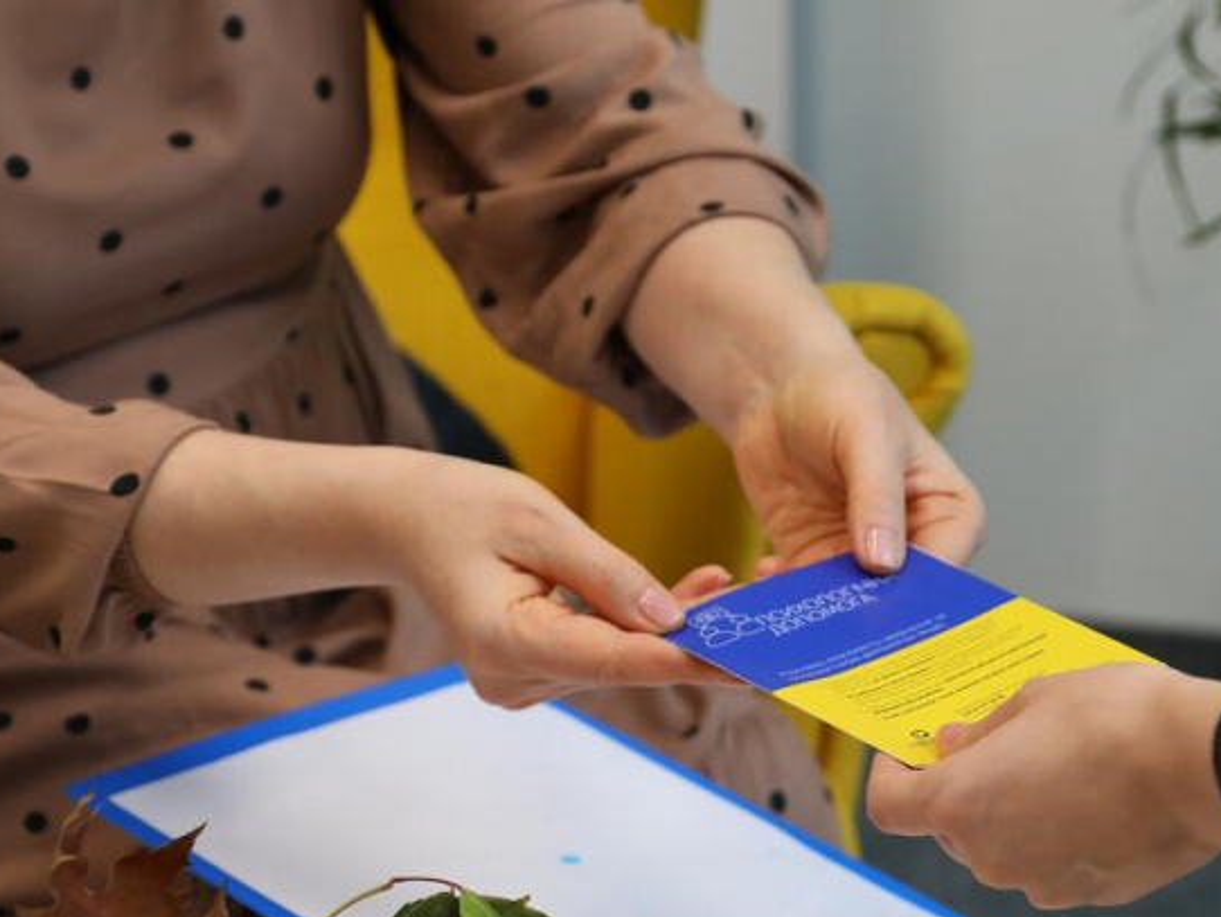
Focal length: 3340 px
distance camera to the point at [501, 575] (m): 1.17
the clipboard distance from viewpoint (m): 1.21
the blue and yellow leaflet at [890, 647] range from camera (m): 1.14
